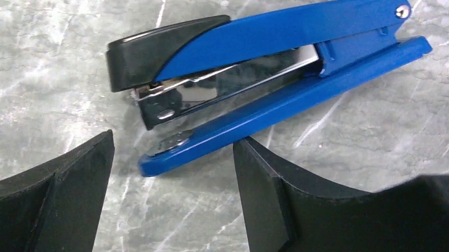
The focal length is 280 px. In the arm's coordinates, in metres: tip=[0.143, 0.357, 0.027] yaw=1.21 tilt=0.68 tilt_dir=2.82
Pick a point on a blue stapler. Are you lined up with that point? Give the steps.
Blue stapler: pixel (268, 73)
Where the gripper would land if it went straight down: (174, 139)
Error right in the picture ≈ 0.047 m
Error up in the picture ≈ 0.035 m
Picture right, in the arm's axes = (cos(yaw), sin(yaw)) = (cos(1.21), sin(1.21)) = (0.353, 0.936)
Picture up, in the arm's axes = (-sin(yaw), cos(yaw)) = (-0.936, 0.353)
Move = error right * picture right + error up * picture up = 0.047 * (0.353, 0.936) + 0.035 * (-0.936, 0.353) = (-0.016, 0.056) m
Target = tip + move = (0.143, 0.357) + (-0.016, 0.056) = (0.127, 0.413) m
Length of the move = sqrt((-0.016)^2 + 0.056^2) = 0.058 m
Lined up (within 0.02 m)? 0.058 >= 0.02, so no
